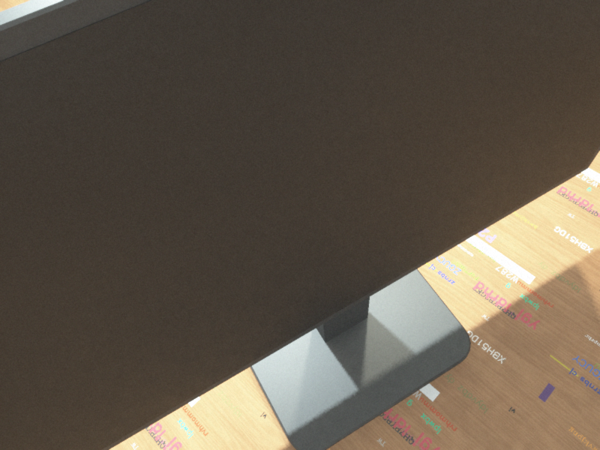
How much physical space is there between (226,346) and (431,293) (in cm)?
27.3

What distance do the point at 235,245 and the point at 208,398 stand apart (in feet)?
1.024

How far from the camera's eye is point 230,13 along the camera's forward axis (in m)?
0.171

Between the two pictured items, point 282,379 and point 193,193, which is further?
point 282,379

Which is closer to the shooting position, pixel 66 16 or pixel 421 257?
pixel 66 16

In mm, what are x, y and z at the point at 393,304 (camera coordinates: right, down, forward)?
(104, 89, 563)

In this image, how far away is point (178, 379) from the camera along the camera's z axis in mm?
386

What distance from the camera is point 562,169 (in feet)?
1.593

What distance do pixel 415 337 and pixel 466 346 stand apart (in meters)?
0.054

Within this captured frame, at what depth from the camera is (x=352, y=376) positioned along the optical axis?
0.526 metres

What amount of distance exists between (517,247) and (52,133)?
55.0cm

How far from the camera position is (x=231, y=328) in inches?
14.37

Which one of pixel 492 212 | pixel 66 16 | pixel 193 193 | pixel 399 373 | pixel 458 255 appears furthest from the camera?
pixel 458 255

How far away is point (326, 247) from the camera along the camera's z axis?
1.134 ft

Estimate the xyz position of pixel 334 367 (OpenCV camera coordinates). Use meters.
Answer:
(0.036, 0.150, 0.532)

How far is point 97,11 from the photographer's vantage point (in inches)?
5.84

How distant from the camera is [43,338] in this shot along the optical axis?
0.256 m

